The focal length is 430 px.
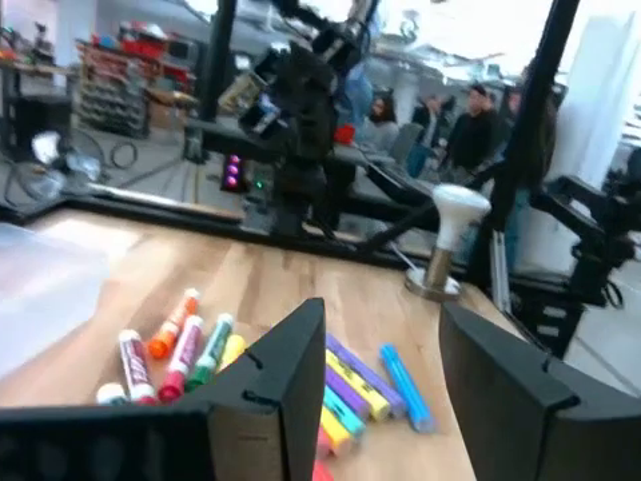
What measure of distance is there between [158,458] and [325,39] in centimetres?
56.3

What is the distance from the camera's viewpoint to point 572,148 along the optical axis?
3622mm

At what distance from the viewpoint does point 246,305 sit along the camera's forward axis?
1.374 feet

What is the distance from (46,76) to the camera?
3203 mm

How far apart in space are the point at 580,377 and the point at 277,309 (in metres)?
0.371

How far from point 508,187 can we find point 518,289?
0.153 m

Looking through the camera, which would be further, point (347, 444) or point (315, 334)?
point (347, 444)

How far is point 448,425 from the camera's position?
1.053 feet

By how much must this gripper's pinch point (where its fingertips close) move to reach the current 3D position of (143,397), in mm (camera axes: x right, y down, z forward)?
(-131, 81, 176)

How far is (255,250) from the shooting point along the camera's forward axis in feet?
1.755

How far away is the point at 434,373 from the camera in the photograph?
378 millimetres

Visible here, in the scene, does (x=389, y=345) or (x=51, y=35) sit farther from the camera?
(x=51, y=35)

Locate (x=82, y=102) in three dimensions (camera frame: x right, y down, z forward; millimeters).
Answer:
(-1784, -1038, 3354)

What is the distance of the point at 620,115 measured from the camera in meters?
3.310

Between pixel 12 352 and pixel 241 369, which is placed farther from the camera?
pixel 12 352

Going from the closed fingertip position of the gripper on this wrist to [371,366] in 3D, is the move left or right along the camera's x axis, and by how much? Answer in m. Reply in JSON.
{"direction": "right", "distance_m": 0.028}

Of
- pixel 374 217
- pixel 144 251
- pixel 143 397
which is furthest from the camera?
pixel 374 217

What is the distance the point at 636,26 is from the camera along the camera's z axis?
3.177m

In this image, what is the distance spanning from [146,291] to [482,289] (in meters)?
0.446

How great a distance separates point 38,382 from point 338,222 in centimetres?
49.7

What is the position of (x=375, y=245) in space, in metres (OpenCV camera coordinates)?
(0.079, 0.007, 0.611)

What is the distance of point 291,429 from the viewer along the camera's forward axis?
67 millimetres

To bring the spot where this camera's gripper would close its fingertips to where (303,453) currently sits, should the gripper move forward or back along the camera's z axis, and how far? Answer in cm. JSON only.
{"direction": "back", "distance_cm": 3.0}

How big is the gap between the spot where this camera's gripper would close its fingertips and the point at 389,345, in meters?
0.296

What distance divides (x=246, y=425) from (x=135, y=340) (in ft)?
1.054

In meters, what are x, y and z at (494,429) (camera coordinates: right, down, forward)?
(0.031, 0.034, 0.074)

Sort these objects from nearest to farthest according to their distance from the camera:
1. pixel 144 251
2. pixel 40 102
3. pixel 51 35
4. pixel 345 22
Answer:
pixel 144 251 < pixel 345 22 < pixel 40 102 < pixel 51 35
